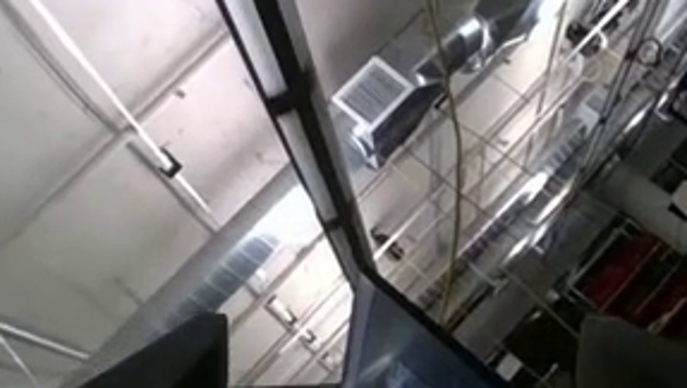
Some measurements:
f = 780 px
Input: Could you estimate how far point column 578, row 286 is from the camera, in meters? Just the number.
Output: 5.27
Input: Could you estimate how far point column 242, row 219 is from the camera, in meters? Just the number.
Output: 4.14
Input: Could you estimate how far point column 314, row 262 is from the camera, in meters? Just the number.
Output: 4.96
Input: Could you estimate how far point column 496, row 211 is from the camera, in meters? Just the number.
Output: 5.46
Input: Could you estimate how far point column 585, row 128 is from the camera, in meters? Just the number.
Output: 5.56
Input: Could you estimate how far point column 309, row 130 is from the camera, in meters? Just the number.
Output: 2.74
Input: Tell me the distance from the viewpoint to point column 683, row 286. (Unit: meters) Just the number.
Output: 5.20
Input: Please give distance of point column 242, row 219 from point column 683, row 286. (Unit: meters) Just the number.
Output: 3.04
